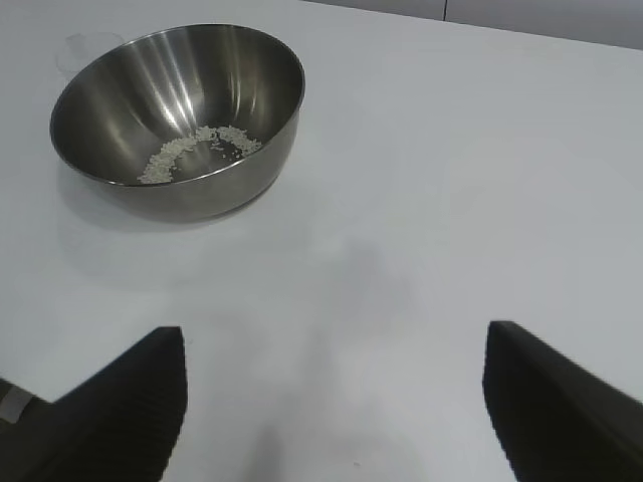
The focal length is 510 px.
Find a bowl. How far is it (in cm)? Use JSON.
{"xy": [171, 82], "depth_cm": 50.2}
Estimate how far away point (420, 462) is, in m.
0.32
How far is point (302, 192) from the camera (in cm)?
46.9
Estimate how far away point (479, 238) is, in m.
0.43
